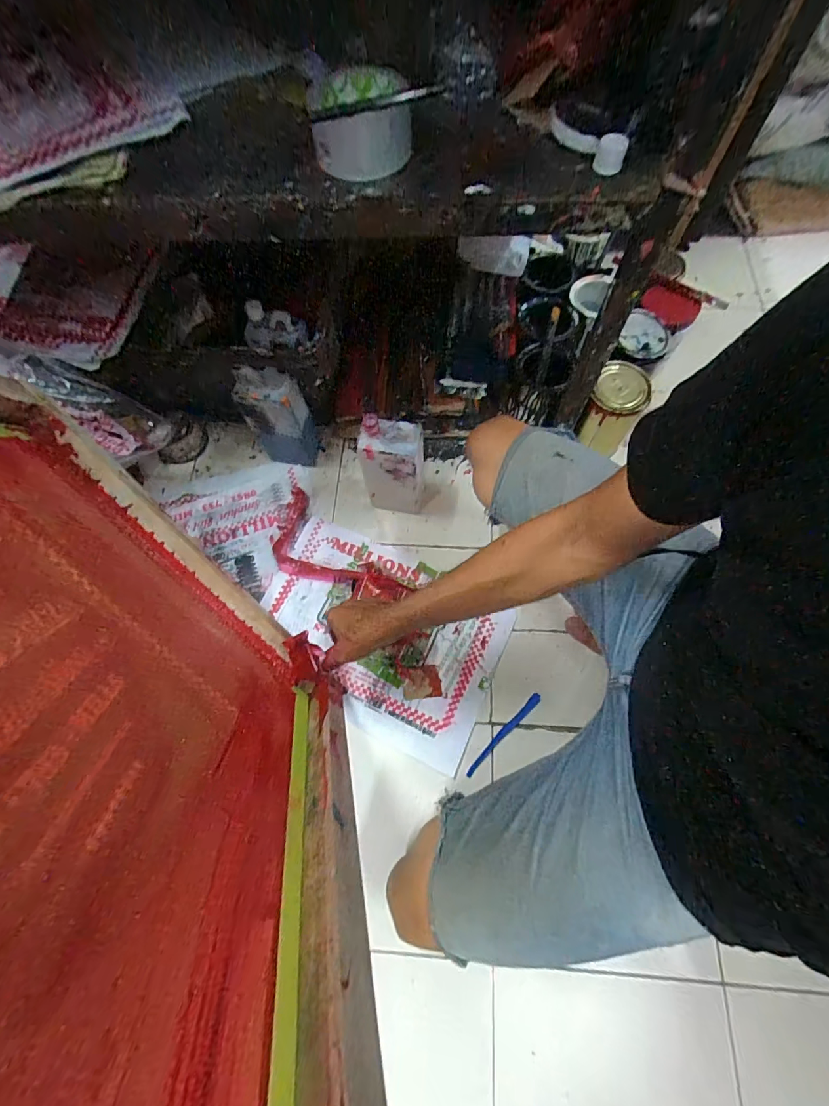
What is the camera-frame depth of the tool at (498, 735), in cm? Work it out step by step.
Opposite edges: (540, 695), (465, 775)
Physical size across the line of sight: about 17.5 cm
Size in pixels = sqrt((540 - 465)^2 + (775 - 695)^2) = 110 px
Focal length: about 430 px
Depth = focal length * physical size / size in pixels = 430 * 17.5 / 110 = 68.4 cm
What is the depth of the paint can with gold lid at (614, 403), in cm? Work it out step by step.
Opposite edges: (636, 365), (595, 450)
Physical size across the line of sight: about 17.2 cm
Size in pixels = sqrt((636 - 595)^2 + (450 - 365)^2) = 94 px
Depth = focal length * physical size / size in pixels = 430 * 17.2 / 94 = 78.7 cm
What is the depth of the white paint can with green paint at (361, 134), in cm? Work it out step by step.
Opposite edges: (361, 65), (361, 184)
Physical size across the line of sight: about 11.8 cm
Size in pixels = 184 - 65 = 119 px
Depth = focal length * physical size / size in pixels = 430 * 11.8 / 119 = 42.6 cm
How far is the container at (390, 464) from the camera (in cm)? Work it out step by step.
Opposite edges: (390, 420), (390, 511)
Physical size across the line of sight: about 15.5 cm
Size in pixels = 511 - 420 = 91 px
Depth = focal length * physical size / size in pixels = 430 * 15.5 / 91 = 73.2 cm
